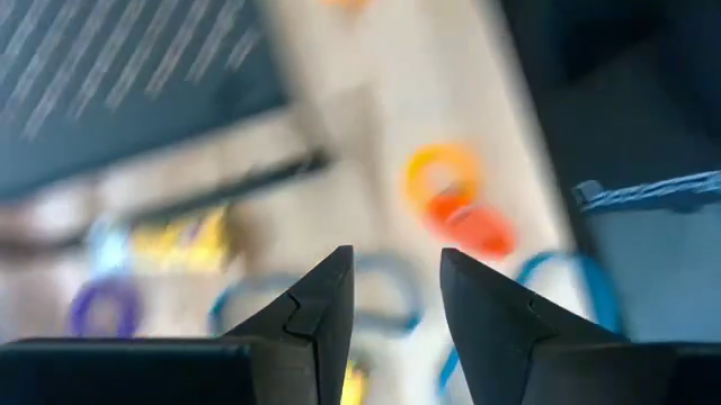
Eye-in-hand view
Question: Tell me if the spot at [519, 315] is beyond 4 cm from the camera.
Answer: Yes.

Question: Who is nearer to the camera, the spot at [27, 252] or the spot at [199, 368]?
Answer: spot at [199, 368]

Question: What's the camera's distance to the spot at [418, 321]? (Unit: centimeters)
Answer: 24.6

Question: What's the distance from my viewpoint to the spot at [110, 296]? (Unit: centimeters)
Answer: 26.3

